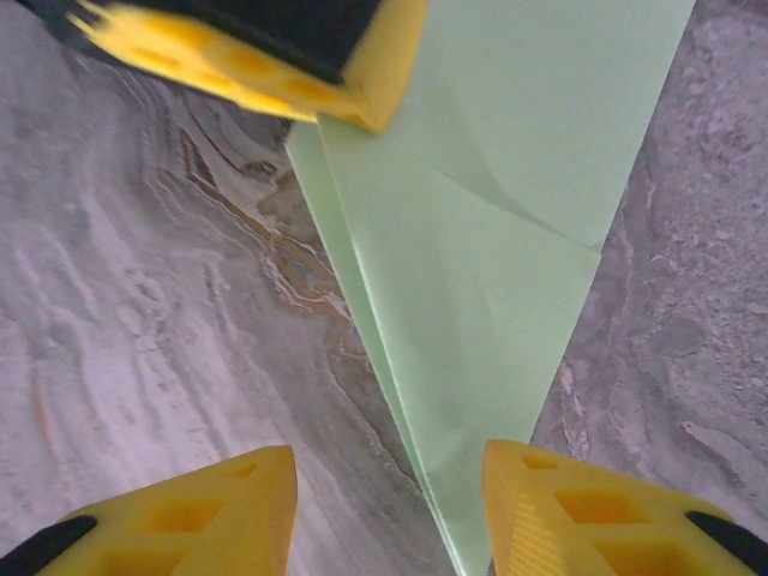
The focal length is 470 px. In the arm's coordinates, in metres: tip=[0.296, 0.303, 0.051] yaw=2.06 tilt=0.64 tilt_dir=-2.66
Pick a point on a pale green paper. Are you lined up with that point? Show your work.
Pale green paper: at (480, 240)
Going straight down, the gripper lands at: (389, 444)
Error right in the picture ≈ 0.027 m
Error up in the picture ≈ 0.057 m
Picture right, in the arm's axes = (cos(yaw), sin(yaw)) = (cos(2.06), sin(2.06)) = (-0.470, 0.883)
Picture up, in the arm's axes = (-sin(yaw), cos(yaw)) = (-0.883, -0.470)
Move = error right × picture right + error up × picture up = 0.027 × (-0.470, 0.883) + 0.057 × (-0.883, -0.470) = (-0.063, -0.003) m
Goal = tip + move = (0.296, 0.303) + (-0.063, -0.003) = (0.233, 0.300) m
Length of the move = √((-0.063)² + (-0.003)²) = 0.063 m
Lined up (within 0.02 m)? 0.063 ≥ 0.02, so no
